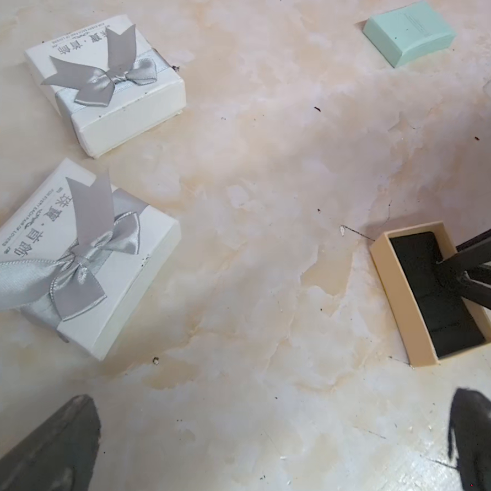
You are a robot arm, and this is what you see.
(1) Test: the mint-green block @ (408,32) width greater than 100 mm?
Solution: No.
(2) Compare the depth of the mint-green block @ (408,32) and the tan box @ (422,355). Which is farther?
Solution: The mint-green block.
